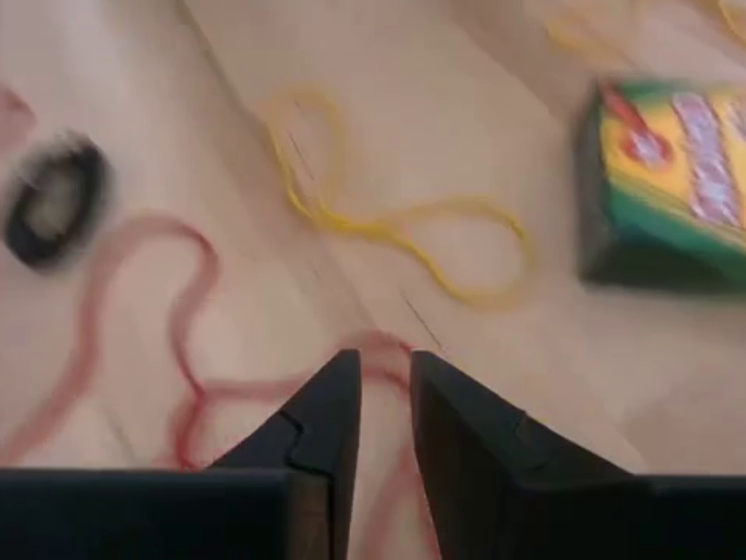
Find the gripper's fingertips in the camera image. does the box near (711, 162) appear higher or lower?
higher
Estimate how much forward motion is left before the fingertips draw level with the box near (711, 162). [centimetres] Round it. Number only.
6
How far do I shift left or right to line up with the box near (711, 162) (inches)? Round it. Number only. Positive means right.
+4
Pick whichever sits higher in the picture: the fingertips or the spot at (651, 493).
the fingertips
